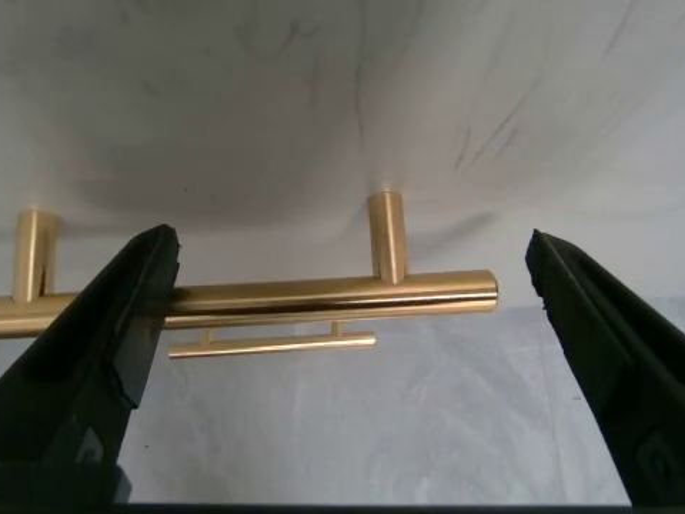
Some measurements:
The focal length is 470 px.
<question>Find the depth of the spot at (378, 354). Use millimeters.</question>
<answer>540 mm</answer>
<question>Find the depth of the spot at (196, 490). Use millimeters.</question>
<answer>490 mm</answer>
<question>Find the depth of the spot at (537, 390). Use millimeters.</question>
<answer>544 mm</answer>
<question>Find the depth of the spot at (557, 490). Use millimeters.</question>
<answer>520 mm</answer>
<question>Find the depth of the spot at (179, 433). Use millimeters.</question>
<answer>503 mm</answer>
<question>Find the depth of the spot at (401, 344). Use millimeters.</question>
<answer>545 mm</answer>
